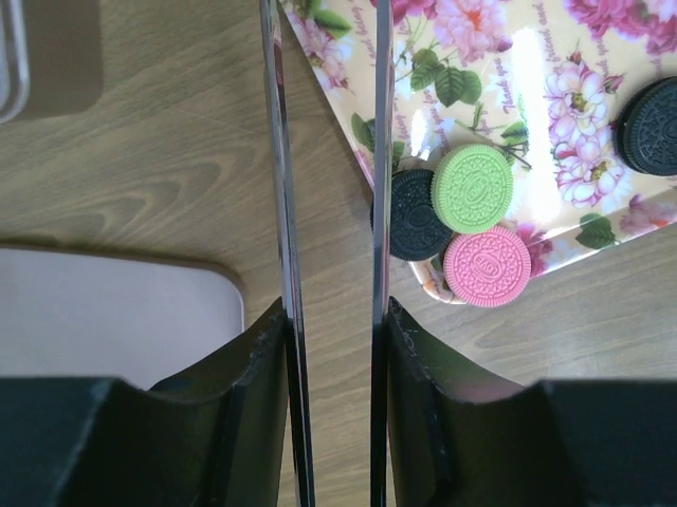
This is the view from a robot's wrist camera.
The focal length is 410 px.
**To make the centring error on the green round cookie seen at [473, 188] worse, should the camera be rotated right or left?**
left

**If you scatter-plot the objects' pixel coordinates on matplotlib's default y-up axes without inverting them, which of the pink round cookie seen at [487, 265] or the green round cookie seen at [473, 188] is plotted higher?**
the pink round cookie

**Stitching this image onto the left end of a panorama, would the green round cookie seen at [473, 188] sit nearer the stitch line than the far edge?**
yes

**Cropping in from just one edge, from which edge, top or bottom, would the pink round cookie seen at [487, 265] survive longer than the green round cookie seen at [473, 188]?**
top

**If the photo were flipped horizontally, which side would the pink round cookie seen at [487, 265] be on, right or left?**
left

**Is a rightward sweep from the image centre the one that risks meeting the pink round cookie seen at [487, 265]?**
yes

